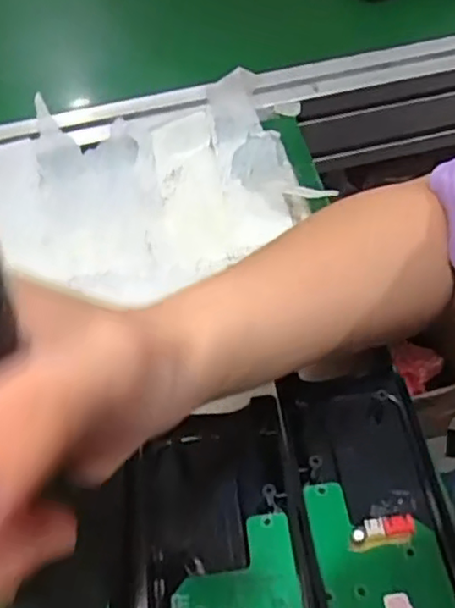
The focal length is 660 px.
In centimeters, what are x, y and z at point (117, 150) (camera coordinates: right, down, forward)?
(-7.7, -10.8, 46.5)

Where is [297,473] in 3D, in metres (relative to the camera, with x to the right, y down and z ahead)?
(0.032, 0.077, 0.304)

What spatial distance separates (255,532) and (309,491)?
3.0cm

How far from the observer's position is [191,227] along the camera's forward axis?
415 mm

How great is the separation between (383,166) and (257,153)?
0.496ft

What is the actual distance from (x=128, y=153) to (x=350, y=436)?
25.3cm

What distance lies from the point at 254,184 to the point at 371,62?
0.154 m

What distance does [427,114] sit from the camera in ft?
1.715

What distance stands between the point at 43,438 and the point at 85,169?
35.5cm

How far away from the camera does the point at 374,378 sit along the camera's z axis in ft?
1.121

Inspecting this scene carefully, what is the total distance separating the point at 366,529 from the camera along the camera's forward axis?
0.947ft

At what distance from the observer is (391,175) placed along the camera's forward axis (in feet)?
1.846

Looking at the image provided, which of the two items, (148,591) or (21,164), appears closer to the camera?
(148,591)

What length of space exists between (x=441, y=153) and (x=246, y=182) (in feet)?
0.686

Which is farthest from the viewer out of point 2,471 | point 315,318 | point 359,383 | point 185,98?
point 185,98

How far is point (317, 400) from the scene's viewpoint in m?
0.333

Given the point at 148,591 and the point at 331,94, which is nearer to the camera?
the point at 148,591

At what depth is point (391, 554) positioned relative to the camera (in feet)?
0.941

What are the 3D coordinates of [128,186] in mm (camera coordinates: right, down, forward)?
(-66, -79, 447)

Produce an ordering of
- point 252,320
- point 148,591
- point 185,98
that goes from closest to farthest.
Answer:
point 252,320 → point 148,591 → point 185,98

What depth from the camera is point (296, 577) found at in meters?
0.287

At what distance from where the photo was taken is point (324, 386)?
338mm

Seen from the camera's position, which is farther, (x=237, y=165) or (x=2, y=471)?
(x=237, y=165)
